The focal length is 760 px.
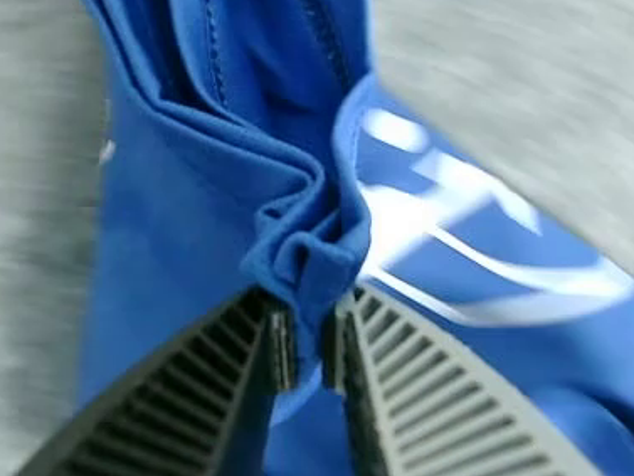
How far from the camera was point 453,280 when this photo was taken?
194 mm

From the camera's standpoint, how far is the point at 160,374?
0.104 meters

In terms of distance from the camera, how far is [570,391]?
0.632 ft

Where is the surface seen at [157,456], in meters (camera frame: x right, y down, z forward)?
(-0.019, 0.025, 0.092)

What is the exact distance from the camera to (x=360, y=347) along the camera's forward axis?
0.109 m

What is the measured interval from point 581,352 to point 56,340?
14.3cm

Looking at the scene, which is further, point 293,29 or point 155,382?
point 293,29

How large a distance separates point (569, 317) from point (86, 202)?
13.4 centimetres

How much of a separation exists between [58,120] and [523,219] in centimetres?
13.0

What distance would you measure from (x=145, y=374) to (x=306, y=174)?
50 millimetres

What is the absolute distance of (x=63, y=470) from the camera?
0.087 meters

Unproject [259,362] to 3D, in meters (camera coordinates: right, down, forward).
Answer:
(-0.008, 0.018, 0.114)

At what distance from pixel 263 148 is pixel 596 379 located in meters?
0.107

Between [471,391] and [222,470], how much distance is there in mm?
32

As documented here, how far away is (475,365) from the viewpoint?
10.3cm

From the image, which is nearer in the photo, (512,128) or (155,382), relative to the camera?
(155,382)

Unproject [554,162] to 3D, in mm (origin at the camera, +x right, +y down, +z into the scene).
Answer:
(68, -22, 217)

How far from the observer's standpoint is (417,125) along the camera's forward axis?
199 millimetres

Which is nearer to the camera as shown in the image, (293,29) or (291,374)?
(291,374)

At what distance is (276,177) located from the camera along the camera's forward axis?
0.142 metres

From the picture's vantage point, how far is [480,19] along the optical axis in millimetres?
204
